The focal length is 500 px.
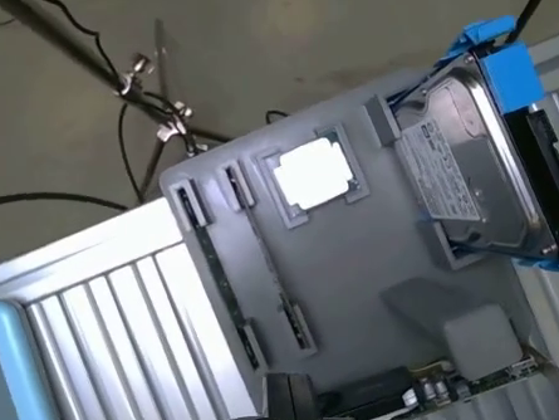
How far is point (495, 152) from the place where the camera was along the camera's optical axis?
22.6 centimetres

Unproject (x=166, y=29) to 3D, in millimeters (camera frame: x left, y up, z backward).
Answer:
(284, 454, -1217)

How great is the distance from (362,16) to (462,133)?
3.551 ft

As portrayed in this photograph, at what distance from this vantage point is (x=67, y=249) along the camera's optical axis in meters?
0.366

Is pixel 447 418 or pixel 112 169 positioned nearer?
pixel 447 418

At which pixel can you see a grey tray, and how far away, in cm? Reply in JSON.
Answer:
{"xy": [373, 259], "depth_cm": 36.7}

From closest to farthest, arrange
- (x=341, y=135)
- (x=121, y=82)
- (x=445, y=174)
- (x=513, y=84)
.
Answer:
(x=513, y=84), (x=445, y=174), (x=341, y=135), (x=121, y=82)

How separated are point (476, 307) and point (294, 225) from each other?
148 mm

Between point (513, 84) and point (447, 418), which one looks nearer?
point (513, 84)

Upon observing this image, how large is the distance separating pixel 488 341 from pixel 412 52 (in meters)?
1.119

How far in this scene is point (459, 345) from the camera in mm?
230

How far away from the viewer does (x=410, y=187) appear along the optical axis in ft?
1.206

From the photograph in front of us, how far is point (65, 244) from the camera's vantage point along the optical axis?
367 mm

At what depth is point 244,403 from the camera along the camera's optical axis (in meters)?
0.370

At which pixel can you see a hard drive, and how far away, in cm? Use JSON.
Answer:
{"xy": [474, 165], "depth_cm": 25.1}

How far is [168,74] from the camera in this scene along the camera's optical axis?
121.4cm

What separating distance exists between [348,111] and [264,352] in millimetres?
187

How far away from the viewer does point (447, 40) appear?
122.8 centimetres

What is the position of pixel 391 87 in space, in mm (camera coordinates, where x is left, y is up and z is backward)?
(-74, 82, -332)
